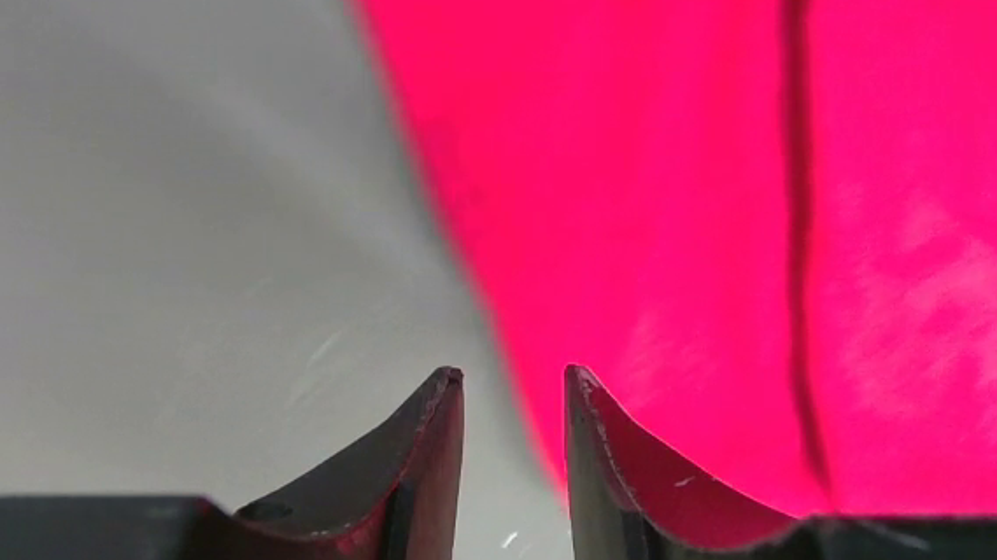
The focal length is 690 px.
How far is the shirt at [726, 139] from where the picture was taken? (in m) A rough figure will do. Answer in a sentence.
The camera is 0.17 m from the shirt at [726, 139].

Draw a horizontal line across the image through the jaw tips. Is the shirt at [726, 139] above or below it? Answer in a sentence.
The shirt at [726, 139] appears above the jaw tips in the image.

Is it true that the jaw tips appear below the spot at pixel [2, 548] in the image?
No.

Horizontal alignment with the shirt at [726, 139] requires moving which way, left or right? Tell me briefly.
Right for the shirt at [726, 139].

